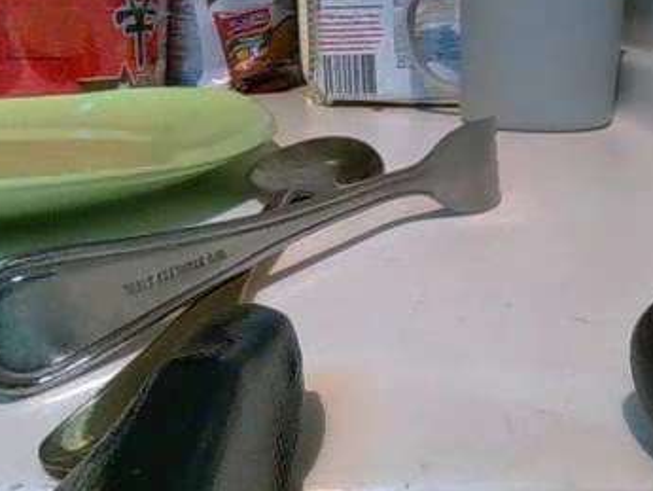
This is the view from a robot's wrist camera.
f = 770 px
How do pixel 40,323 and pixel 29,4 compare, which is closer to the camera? Pixel 40,323
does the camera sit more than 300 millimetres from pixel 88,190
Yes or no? No
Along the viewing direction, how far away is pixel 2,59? Approx. 441 millimetres
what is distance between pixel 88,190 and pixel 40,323 Approx. 71 millimetres
